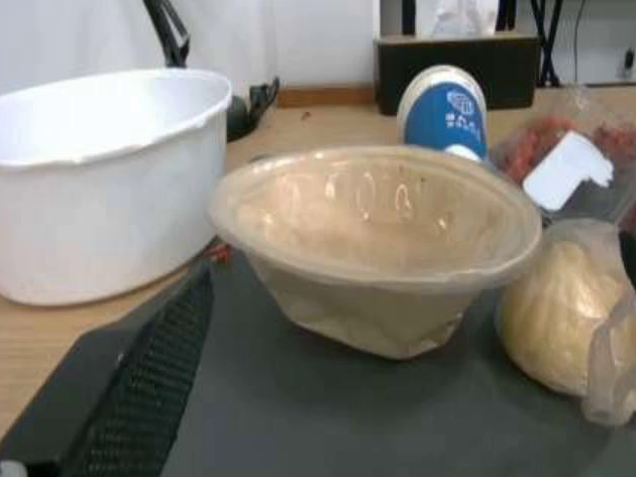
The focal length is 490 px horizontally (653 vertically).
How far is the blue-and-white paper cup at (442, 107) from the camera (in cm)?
44.5
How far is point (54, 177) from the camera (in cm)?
30.3
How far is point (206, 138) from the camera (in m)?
0.372
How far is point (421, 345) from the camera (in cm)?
27.4
